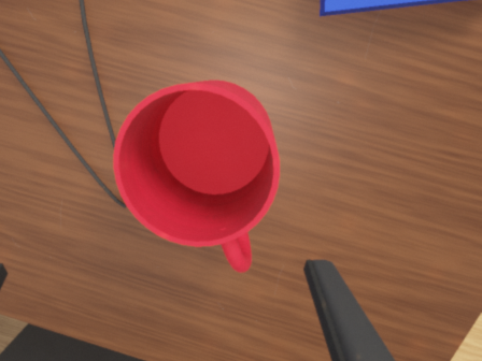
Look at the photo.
Counting only the direction the gripper points, the mug at (199, 165) is ahead of the jaw tips by fourteen centimetres.
To reach the mug at (199, 165), the hand has to go right.
Aligning the TCP with the spot at (481, 99) requires a shift to the right.
Along where the gripper points, the separation between its tips and the spot at (481, 99) is fourteen centimetres.
To grasp the spot at (277, 31), the jaws have to slide right.
Relative to the jaws, the side-to-side position of the spot at (237, 334) is five centimetres right.
